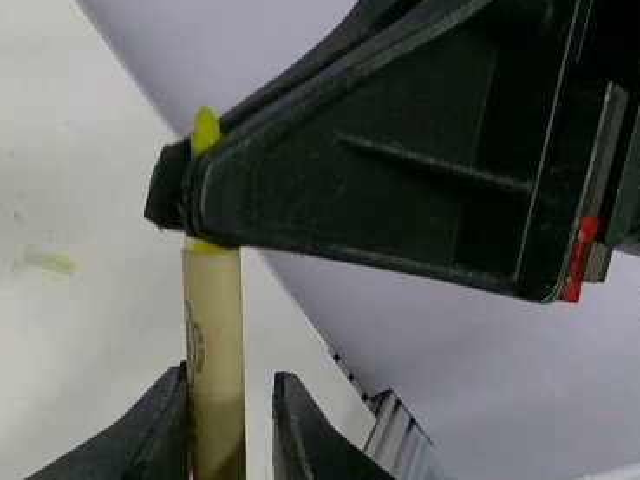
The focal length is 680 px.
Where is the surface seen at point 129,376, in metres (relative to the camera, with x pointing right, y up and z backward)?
(-0.146, -0.104, -0.503)

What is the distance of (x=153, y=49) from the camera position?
2.567 ft

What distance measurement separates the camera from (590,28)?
0.160 meters

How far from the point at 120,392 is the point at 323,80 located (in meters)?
0.414

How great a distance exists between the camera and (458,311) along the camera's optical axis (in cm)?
77.3

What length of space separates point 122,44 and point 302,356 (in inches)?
16.37

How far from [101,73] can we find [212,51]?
0.131 m

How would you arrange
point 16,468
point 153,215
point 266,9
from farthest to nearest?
point 266,9, point 16,468, point 153,215

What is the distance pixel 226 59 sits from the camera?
76.3 centimetres

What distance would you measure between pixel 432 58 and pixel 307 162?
3.8 centimetres

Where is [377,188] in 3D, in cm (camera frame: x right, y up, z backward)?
(1.1, 1.0, -14.0)

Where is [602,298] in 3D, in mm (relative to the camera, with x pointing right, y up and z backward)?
(291, -62, -723)

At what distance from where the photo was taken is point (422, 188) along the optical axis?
0.149 metres

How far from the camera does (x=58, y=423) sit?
0.429 meters

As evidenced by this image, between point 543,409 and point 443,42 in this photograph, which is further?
point 543,409

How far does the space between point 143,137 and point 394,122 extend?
0.589 meters

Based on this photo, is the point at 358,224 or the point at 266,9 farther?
the point at 266,9

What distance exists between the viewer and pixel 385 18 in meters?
0.155

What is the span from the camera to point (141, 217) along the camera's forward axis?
620 millimetres

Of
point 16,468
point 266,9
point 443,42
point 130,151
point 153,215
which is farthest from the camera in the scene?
point 266,9

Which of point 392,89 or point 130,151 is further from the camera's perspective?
point 130,151

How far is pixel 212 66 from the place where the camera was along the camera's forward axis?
769 millimetres

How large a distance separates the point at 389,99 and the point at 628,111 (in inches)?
2.27
